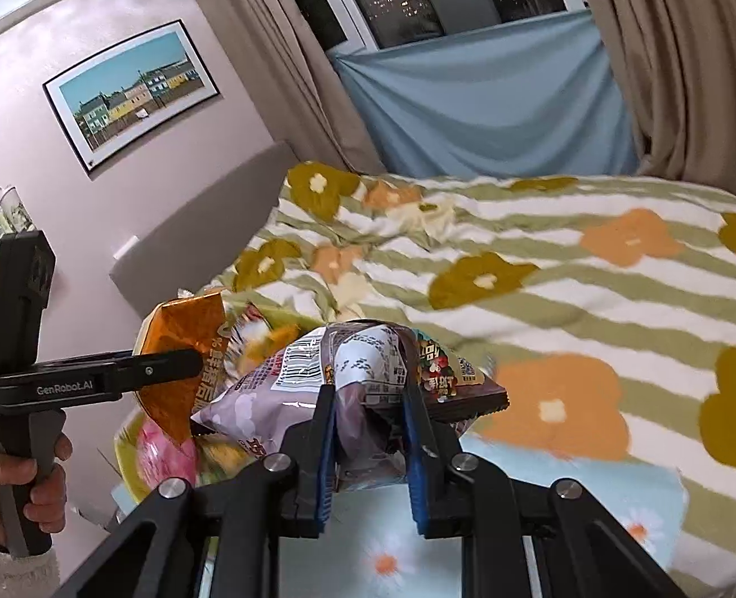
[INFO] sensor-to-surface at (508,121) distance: 121 cm
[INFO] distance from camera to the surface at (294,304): 96 cm
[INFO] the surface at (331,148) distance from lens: 154 cm
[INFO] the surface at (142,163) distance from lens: 117 cm
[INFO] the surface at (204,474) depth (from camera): 31 cm
